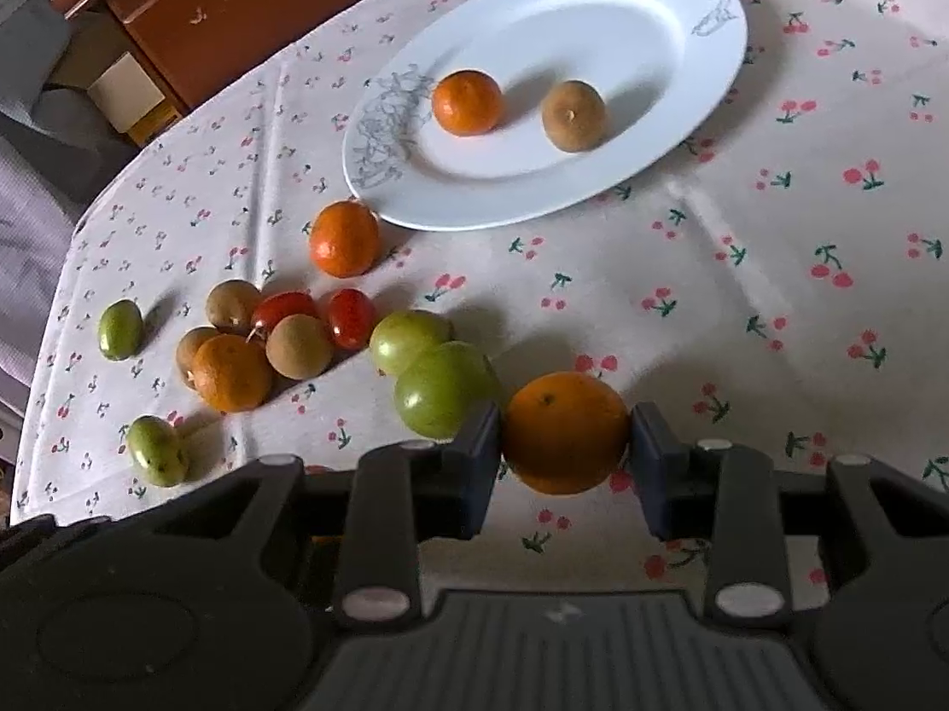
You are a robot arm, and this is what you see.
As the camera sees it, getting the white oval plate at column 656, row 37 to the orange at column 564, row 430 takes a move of 4cm left, 14cm down and 16cm back.
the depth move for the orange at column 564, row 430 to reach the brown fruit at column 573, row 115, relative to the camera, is farther
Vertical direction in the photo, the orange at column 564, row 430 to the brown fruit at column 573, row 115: up.
